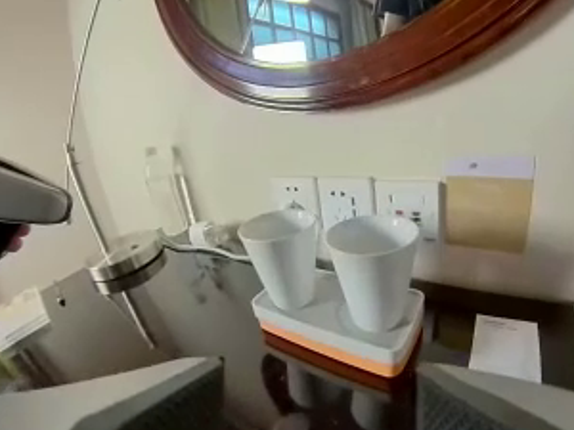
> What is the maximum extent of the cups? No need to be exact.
11 centimetres
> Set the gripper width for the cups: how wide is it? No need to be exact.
7 centimetres
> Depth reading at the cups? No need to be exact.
28 centimetres
